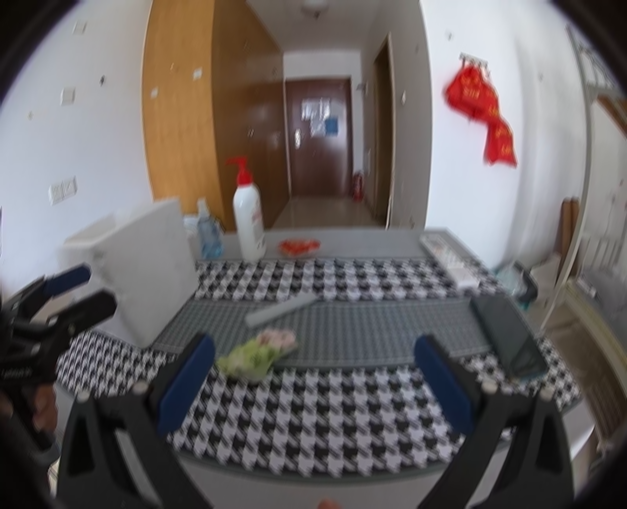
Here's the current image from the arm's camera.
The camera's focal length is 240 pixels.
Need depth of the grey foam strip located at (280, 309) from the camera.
31.9 centimeters.
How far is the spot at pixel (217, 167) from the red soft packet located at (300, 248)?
119.9 centimeters.
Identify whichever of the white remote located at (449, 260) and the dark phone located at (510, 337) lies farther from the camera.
The white remote.
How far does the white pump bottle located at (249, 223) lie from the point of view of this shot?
41.5 centimeters.
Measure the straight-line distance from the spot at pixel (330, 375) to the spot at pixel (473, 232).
151.7 centimeters.
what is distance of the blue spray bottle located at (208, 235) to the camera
46.5 centimeters.
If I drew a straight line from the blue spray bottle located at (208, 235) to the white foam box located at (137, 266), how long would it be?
23.2 centimeters.
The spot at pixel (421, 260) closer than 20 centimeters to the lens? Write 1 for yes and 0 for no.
0
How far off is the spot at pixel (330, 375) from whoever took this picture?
23.3 centimeters.
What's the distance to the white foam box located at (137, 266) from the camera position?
24.2 centimeters.
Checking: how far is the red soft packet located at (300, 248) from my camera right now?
45.1 centimeters.
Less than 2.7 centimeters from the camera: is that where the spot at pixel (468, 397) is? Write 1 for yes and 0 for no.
0
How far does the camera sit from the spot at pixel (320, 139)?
340.8 centimeters.
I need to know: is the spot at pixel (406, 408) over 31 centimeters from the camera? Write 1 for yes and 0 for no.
0
